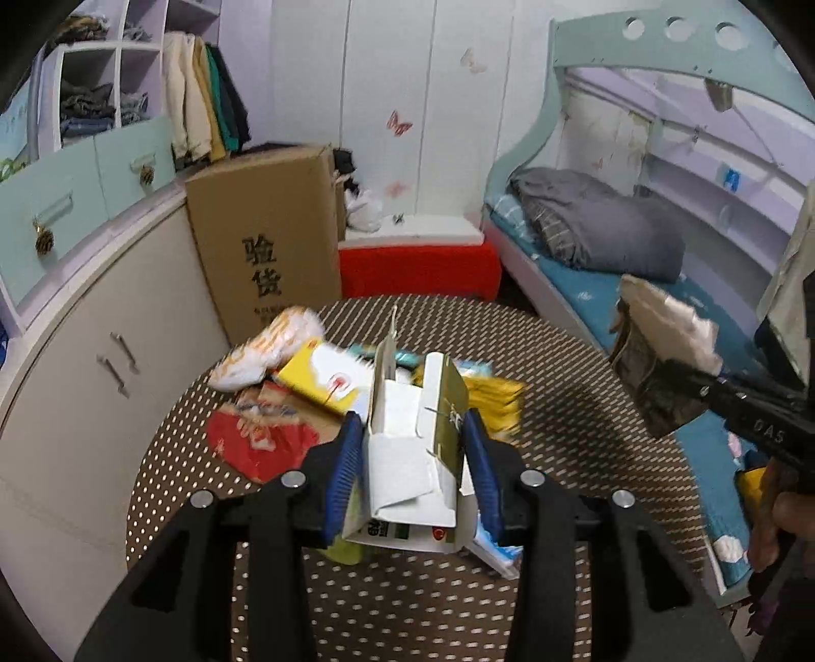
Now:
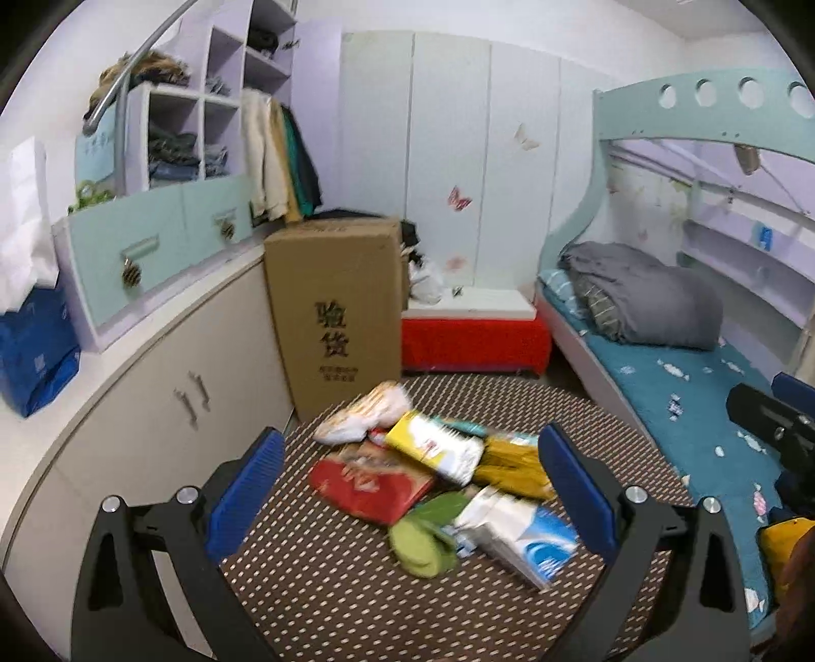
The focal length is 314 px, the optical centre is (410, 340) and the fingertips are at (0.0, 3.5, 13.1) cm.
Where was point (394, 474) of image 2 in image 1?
[290, 425]
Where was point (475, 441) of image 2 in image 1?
[401, 374]
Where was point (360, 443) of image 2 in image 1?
[259, 387]
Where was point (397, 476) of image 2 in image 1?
[294, 427]
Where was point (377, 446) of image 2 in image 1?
[280, 389]
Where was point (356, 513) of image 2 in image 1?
[256, 480]
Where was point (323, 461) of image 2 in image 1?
[217, 414]
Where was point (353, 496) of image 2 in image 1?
[251, 458]
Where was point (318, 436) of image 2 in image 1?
[212, 382]
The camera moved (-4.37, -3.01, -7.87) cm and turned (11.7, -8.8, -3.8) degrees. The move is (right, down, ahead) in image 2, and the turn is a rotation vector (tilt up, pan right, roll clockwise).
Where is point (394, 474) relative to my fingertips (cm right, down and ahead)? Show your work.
In image 1: (290, 425)
Lens distortion: too large to triangulate
Estimated depth ≈ 28.1 cm
Right of the camera ≈ -1.6 cm
Down from the camera ≈ 12.9 cm
From the fingertips = (right, down, depth) − fingertips = (-1.6, 12.9, 28.1) − (0.0, 3.5, 13.1) = (-1.6, 9.4, 15.0) cm
Between the fingers? no
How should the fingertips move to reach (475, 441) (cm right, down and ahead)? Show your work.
In image 1: (401, 374)
Lens distortion: too large to triangulate
Estimated depth ≈ 32.6 cm
Right of the camera ≈ 7.1 cm
Down from the camera ≈ 11.1 cm
From the fingertips = (right, down, depth) − fingertips = (7.1, 11.1, 32.6) − (0.0, 3.5, 13.1) = (7.1, 7.6, 19.5) cm
Between the fingers? no
